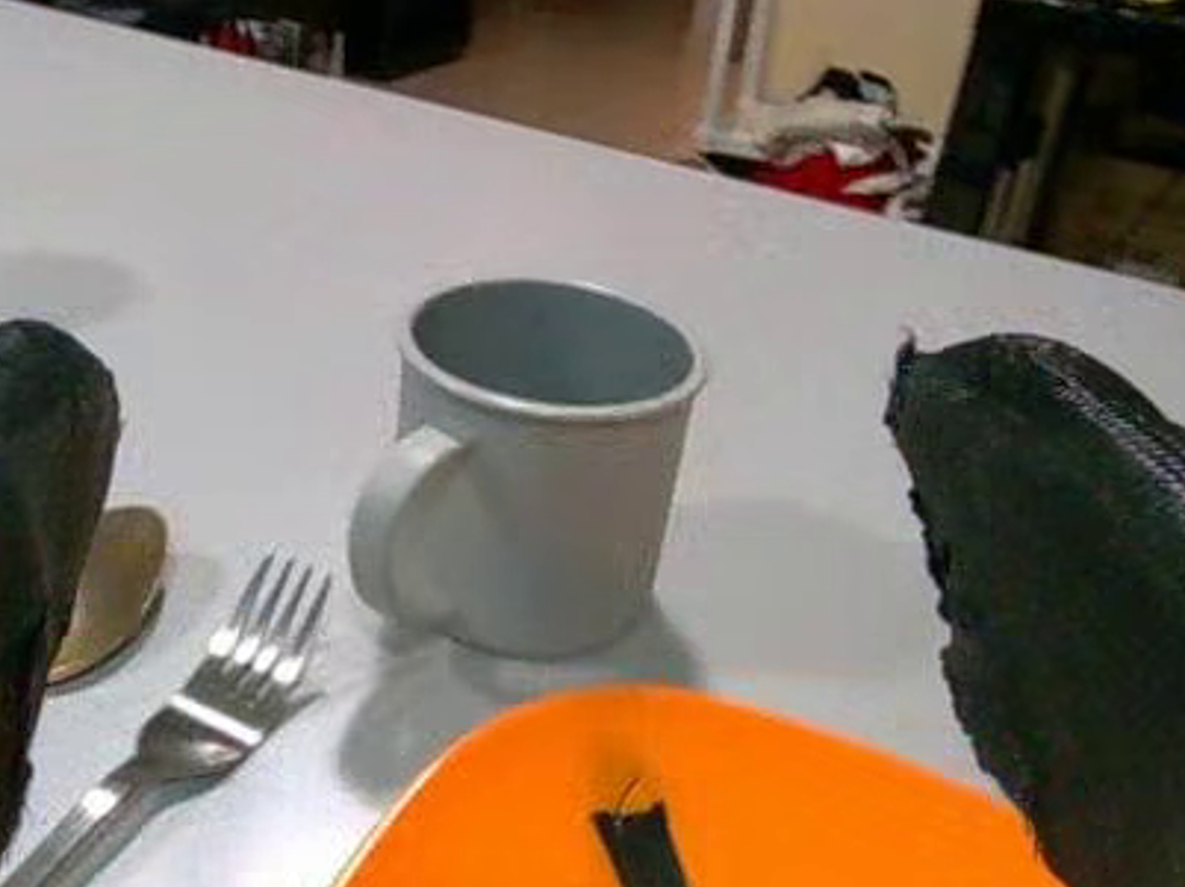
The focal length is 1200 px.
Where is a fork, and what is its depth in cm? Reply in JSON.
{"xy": [237, 696], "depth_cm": 30.1}
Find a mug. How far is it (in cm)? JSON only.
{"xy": [514, 511], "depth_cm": 29.1}
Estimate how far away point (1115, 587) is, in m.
0.07
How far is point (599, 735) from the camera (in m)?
0.27
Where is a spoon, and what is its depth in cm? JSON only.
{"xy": [119, 587], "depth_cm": 32.2}
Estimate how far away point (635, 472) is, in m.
0.30
